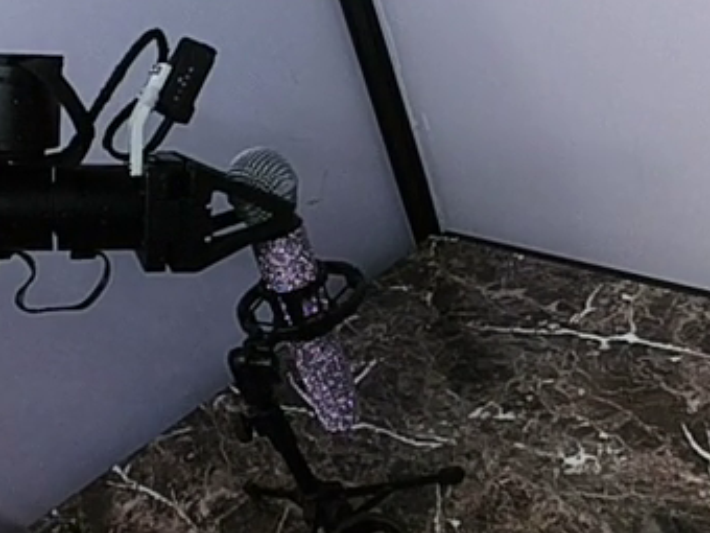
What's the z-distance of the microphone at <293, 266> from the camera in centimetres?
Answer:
50.1
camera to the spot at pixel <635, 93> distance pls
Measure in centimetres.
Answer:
64.9
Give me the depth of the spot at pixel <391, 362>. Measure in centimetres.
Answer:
75.5
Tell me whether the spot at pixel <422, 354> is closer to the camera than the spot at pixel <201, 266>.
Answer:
Nope.
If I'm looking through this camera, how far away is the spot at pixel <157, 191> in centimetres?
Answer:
41.4
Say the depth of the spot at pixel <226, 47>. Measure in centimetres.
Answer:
78.0
